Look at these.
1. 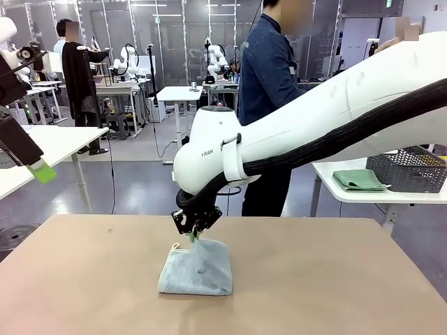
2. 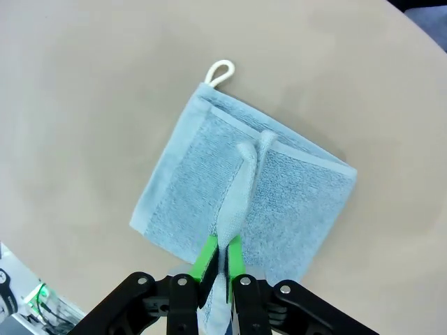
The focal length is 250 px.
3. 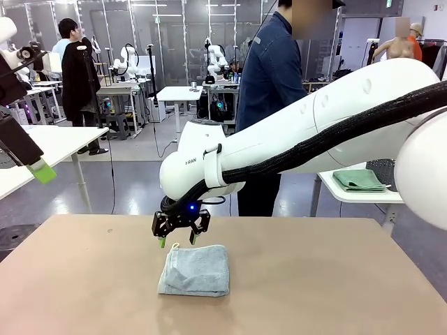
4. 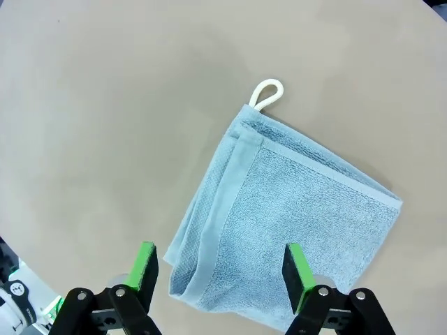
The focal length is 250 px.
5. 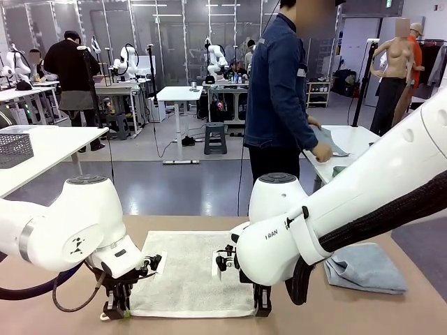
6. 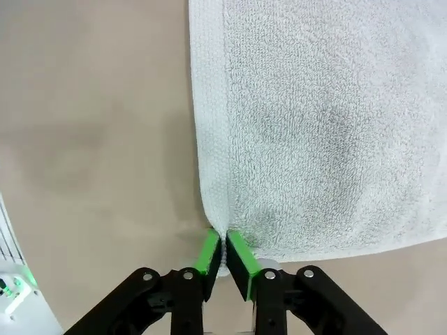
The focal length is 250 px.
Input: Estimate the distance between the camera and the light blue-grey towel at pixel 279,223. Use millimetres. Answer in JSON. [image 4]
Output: {"value_mm": 223}
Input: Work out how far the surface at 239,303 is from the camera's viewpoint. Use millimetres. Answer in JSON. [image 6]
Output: {"value_mm": 173}
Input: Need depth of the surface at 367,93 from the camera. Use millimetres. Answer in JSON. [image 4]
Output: {"value_mm": 188}
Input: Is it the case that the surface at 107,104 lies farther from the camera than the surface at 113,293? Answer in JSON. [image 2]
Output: {"value": true}
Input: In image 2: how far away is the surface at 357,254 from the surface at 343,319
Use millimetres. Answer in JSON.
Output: {"value_mm": 221}
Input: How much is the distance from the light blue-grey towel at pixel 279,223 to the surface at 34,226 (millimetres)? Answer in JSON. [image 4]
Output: {"value_mm": 359}
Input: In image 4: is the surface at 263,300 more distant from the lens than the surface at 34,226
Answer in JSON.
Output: {"value": false}
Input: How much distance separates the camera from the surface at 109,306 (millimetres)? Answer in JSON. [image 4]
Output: {"value_mm": 83}
